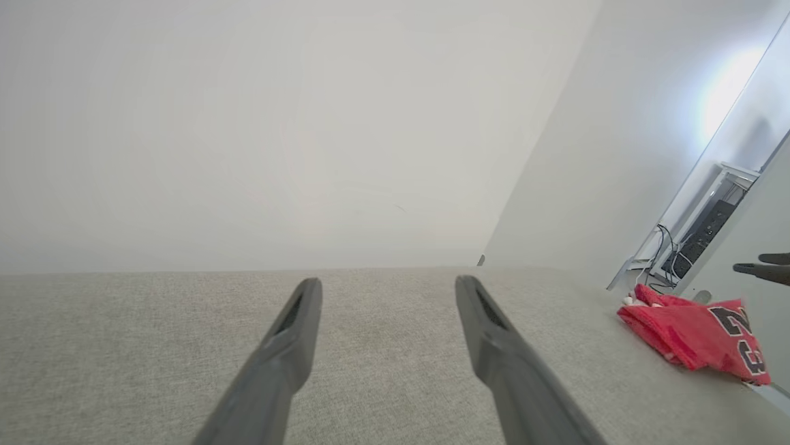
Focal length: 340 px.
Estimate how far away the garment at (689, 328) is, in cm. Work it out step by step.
Real span ~ 16.4 cm
Endpoints: (618, 313), (758, 344)
Span in pixels = sqrt((758 - 618)**2 + (344 - 313)**2) = 143 px
Depth = focal length * real span / span in pixels = 340 * 16.4 / 143 = 39.0 cm
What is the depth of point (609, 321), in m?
0.39
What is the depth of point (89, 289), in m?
0.23
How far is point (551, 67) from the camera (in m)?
0.55
